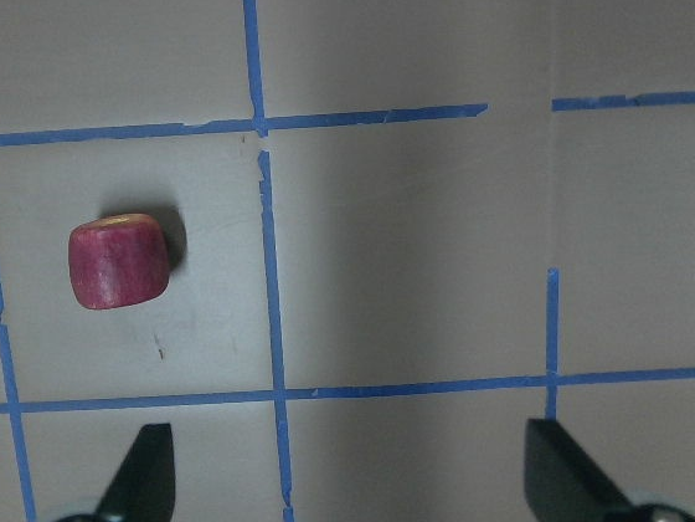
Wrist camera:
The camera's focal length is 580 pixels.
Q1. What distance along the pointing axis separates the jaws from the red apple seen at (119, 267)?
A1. 26.3 cm

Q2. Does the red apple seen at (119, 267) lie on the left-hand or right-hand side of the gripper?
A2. left

